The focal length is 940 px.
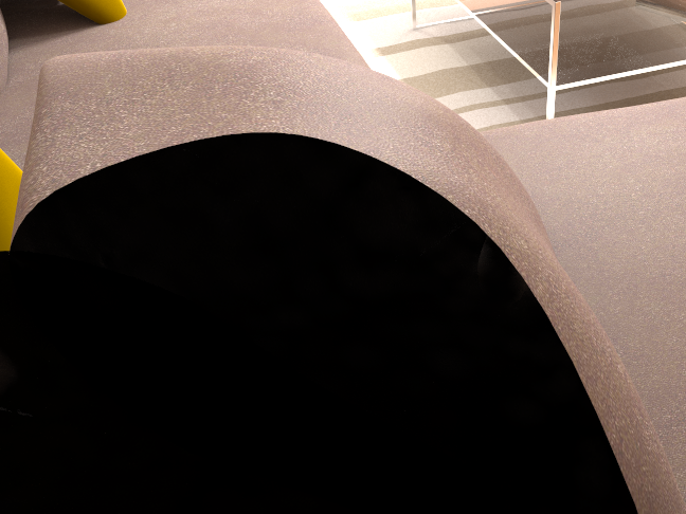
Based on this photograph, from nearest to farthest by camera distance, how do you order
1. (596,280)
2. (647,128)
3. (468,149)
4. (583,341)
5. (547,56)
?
1. (583,341)
2. (468,149)
3. (596,280)
4. (647,128)
5. (547,56)

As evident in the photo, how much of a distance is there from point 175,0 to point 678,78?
1.63 meters

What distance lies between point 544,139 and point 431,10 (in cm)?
206

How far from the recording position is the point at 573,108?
283 centimetres

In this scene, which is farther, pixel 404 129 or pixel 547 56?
pixel 547 56

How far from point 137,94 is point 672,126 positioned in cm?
99

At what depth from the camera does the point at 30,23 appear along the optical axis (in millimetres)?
2224

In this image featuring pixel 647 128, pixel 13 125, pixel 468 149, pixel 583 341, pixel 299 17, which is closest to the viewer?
pixel 583 341

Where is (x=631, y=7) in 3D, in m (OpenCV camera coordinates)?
(0.86, -0.74, 2.76)

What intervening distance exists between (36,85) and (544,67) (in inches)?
50.9

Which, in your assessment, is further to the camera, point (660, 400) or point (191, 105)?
point (660, 400)

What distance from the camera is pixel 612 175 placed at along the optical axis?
1.46 m

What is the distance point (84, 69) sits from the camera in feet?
3.73

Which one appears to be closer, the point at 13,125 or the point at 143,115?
the point at 143,115

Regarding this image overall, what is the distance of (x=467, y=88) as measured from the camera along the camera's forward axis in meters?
2.99

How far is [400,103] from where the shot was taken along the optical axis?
41.7 inches

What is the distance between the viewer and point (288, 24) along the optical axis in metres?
2.08

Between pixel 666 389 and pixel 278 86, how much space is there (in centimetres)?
56

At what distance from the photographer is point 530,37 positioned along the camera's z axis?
2.65m

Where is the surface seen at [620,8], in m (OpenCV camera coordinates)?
(0.83, -0.74, 2.76)

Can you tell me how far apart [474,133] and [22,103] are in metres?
1.06

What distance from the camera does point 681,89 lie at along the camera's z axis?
2.89 metres

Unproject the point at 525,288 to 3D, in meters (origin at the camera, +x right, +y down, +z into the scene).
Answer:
(0.24, 0.04, 1.24)
